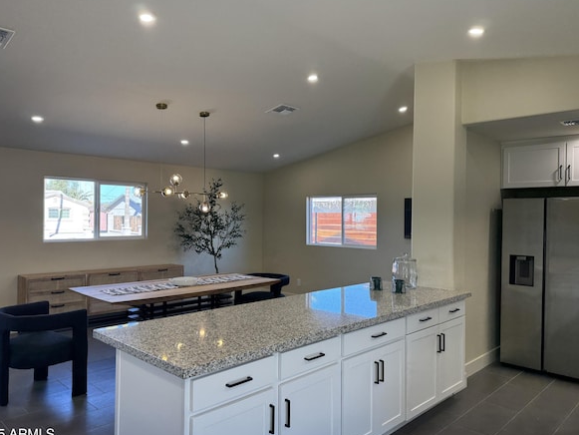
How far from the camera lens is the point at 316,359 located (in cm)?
217

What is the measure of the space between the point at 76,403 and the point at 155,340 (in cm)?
192

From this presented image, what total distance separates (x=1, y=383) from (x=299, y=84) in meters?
3.61

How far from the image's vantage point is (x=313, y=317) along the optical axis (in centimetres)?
248

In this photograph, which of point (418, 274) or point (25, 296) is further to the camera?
point (25, 296)

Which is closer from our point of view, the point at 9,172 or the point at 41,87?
the point at 41,87

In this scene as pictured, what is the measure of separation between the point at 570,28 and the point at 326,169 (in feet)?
15.6

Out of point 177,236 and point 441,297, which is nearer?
point 441,297

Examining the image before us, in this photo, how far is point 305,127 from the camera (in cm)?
577

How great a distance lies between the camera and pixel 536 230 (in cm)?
408

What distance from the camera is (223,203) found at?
25.3 ft

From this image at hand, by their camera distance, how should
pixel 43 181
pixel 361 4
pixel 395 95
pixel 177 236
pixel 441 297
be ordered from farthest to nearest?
pixel 177 236 → pixel 43 181 → pixel 395 95 → pixel 441 297 → pixel 361 4

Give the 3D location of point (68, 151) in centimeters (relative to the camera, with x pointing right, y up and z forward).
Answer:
(-300, 90, 583)

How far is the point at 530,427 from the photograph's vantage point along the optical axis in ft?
9.87

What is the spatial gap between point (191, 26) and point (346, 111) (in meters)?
2.63

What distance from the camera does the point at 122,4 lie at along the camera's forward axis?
8.97ft

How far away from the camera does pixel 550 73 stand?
339cm

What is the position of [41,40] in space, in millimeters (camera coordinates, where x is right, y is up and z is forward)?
(-1802, 1285, 3125)

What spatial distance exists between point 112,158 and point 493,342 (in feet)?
18.2

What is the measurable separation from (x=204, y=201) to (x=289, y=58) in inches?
163

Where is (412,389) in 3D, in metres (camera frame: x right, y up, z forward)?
(0.82, -1.15, 2.85)

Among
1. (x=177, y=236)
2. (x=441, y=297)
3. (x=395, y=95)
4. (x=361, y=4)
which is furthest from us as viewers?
(x=177, y=236)

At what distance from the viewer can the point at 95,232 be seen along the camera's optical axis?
627 centimetres
